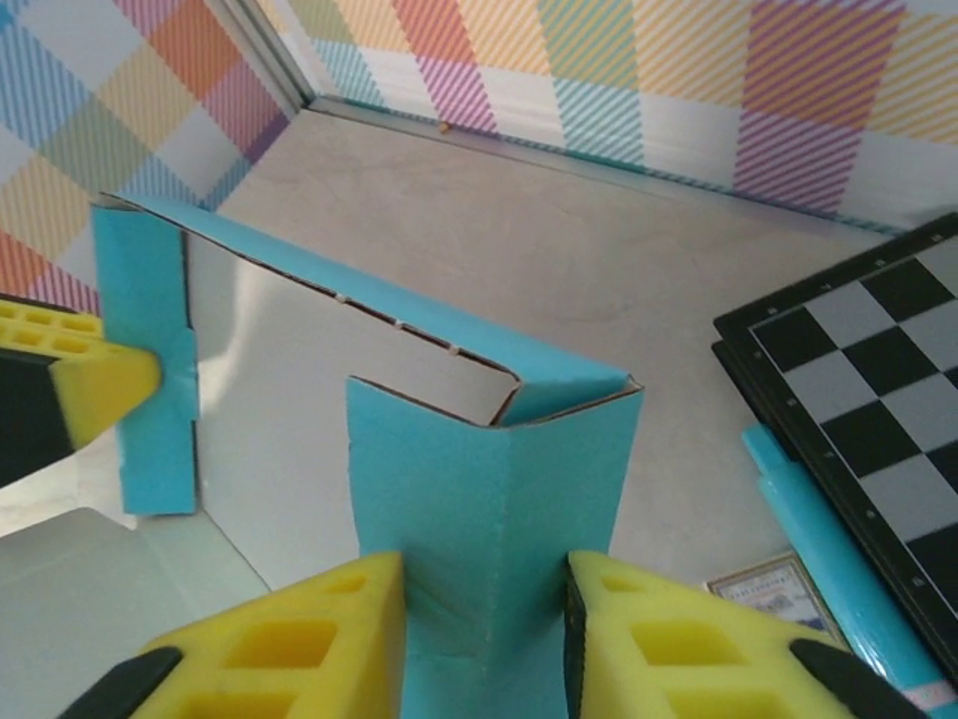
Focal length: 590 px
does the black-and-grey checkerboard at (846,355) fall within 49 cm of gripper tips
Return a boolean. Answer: true
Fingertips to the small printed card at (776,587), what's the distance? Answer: 34.1 cm
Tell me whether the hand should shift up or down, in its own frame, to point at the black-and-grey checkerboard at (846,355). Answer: down
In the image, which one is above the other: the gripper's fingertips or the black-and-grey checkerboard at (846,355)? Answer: the black-and-grey checkerboard at (846,355)
